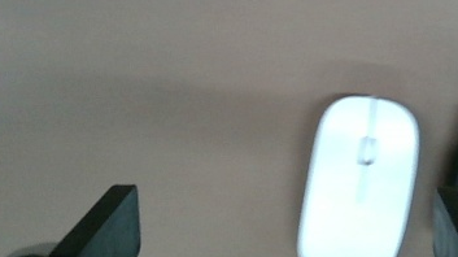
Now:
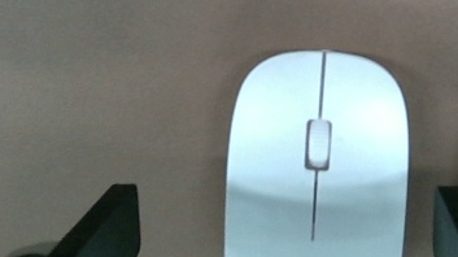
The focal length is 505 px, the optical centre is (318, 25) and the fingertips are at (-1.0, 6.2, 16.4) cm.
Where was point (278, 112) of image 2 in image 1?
[346, 130]
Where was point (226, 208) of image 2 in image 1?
[309, 182]
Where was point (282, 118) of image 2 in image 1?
[347, 134]
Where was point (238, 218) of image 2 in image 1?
[315, 188]
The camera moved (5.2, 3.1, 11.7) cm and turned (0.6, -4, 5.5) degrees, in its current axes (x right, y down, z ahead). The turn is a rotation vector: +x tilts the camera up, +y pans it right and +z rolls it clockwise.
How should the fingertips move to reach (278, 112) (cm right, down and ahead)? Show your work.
Match in image 1: (346, 130)
Lens distortion: small
Without the rotation = (346, 130) rotated by (-0.6, 4, -5.5) degrees = (392, 131)
Parallax in x = 392 - 278 = 114 px
Pixels from centre = 392 - 318 = 74 px
Depth = (focal length * move right - pixels from centre * move ahead) / parallax = (505 * 5.2 - 74 * 11.7) / 114 = (2626 - 865.8) / 114 = 1760.2 / 114 = 15.4 cm
Right of the camera = (x - centre x) * depth / focal length = (278 - 318) * 15.4 / 505 = -1.2 cm
Down from the camera = (y - centre y) * depth / focal length = (112 - 25) * 15.4 / 505 = 2.7 cm
From the fingertips = (right, down, depth) - fingertips = (-1.2, 2.7, 15.4) - (-1.0, 6.2, 16.4) = (-0.2, -3.5, -1.0) cm
Between the fingers? no
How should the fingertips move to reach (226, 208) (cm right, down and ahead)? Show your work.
Match in image 1: (309, 182)
Lens distortion: small
Without the rotation = (309, 182) rotated by (-0.6, 4, -5.5) degrees = (360, 187)
Parallax in x = 360 - 226 = 134 px
Pixels from centre = 360 - 318 = 42 px
Depth = (focal length * move right - pixels from centre * move ahead) / parallax = (505 * 5.2 - 42 * 11.7) / 134 = (2626 - 491.4) / 134 = 2134.6 / 134 = 15.9 cm
Right of the camera = (x - centre x) * depth / focal length = (226 - 318) * 15.9 / 505 = -2.9 cm
Down from the camera = (y - centre y) * depth / focal length = (208 - 25) * 15.9 / 505 = 5.8 cm
From the fingertips = (right, down, depth) - fingertips = (-2.9, 5.8, 15.9) - (-1.0, 6.2, 16.4) = (-1.9, -0.4, -0.5) cm
Between the fingers? yes
